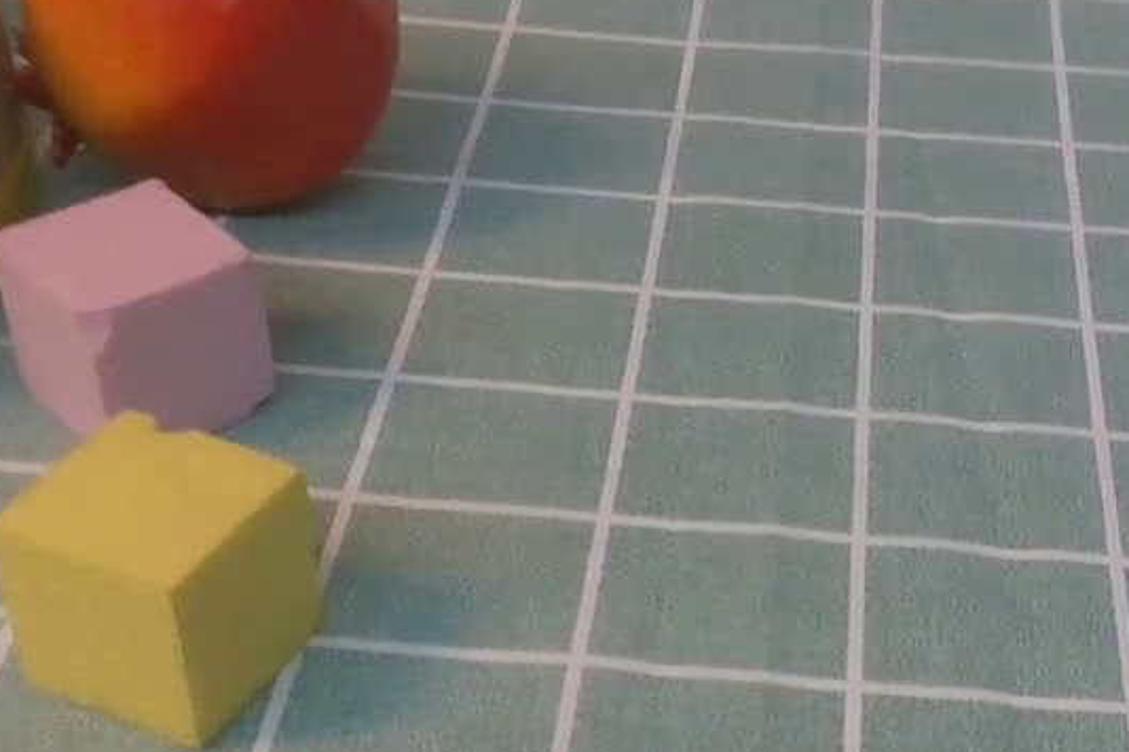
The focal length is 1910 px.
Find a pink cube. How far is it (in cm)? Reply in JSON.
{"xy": [130, 277], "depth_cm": 34.7}
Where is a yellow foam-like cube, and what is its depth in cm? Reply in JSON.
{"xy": [157, 573], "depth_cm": 28.9}
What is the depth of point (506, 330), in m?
0.404
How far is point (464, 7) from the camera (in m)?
0.512
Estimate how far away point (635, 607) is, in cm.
34.2
